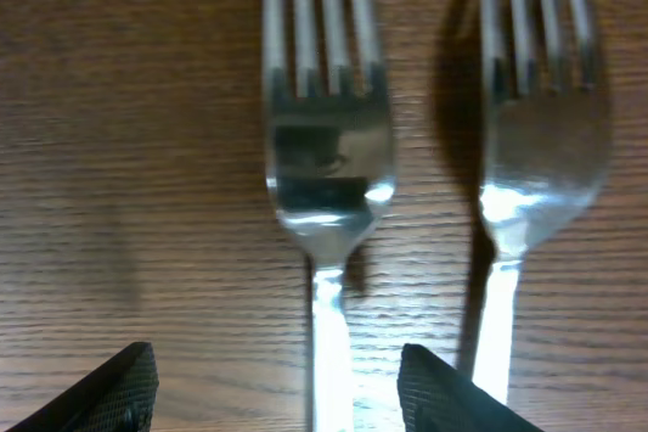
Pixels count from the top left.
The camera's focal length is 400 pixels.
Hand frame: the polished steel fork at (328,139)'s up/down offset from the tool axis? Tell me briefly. Go 52mm up.
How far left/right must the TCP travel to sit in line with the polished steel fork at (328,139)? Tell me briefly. Something like 12mm right.
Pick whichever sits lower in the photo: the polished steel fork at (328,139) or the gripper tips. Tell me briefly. In the photo, the gripper tips appear lower than the polished steel fork at (328,139).
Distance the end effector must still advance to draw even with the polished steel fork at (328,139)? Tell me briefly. The polished steel fork at (328,139): 9mm.
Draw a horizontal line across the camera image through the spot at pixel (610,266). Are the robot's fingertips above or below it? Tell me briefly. The robot's fingertips appear below the spot at pixel (610,266) in the camera image.
